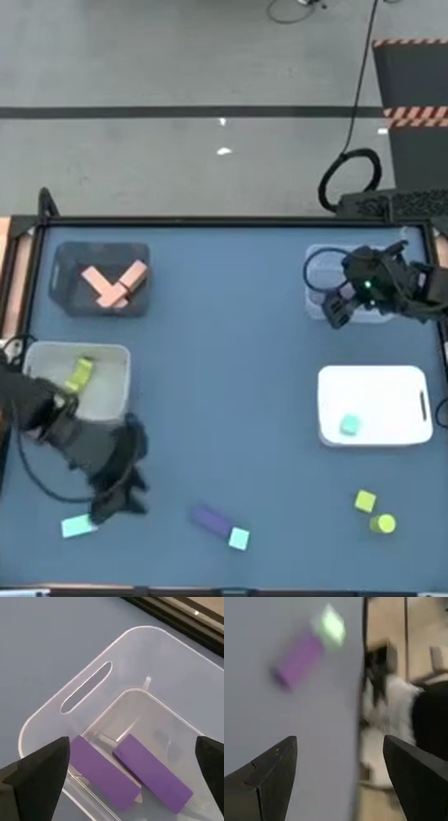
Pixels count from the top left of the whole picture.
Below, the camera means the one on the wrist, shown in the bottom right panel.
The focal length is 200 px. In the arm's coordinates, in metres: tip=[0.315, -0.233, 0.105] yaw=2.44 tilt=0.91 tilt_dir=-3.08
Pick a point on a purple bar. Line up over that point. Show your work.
Purple bar: at (298, 659)
Going straight down, the gripper lands at: (261, 751)
Gap right in the image ~ 0.024 m
Gap up in the image ~ 0.088 m
Image right, in the arm's axes = (cos(yaw), sin(yaw)) = (cos(2.44), sin(2.44)) = (-0.764, 0.645)
Image up, in the arm's axes = (-sin(yaw), cos(yaw)) = (-0.645, -0.764)
Move = gap right * image right + gap up * image up = 0.024 * (-0.764, 0.645) + 0.088 * (-0.645, -0.764) = (-0.075, -0.052) m
Goal = tip + move = (0.315, -0.233) + (-0.075, -0.052) = (0.240, -0.285) m
Length of the move = sqrt((-0.075)**2 + (-0.052)**2) = 0.091 m
Lined up to begin with (within 0.02 m)? 0.091 >= 0.02, so no
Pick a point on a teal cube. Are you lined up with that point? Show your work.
Teal cube: at (330, 625)
Going straight down, the gripper lands at: (261, 751)
Gap right in the image ~ 0.060 m
Gap up in the image ~ 0.140 m
Image right, in the arm's axes = (cos(yaw), sin(yaw)) = (cos(2.44), sin(2.44)) = (-0.764, 0.645)
Image up, in the arm's axes = (-sin(yaw), cos(yaw)) = (-0.645, -0.764)
Move = gap right * image right + gap up * image up = 0.060 * (-0.764, 0.645) + 0.140 * (-0.645, -0.764) = (-0.136, -0.068) m
Goal = tip + move = (0.315, -0.233) + (-0.136, -0.068) = (0.179, -0.301) m
Length of the move = sqrt((-0.136)**2 + (-0.068)**2) = 0.152 m
Lined up (within 0.02 m)? 0.152 >= 0.02, so no
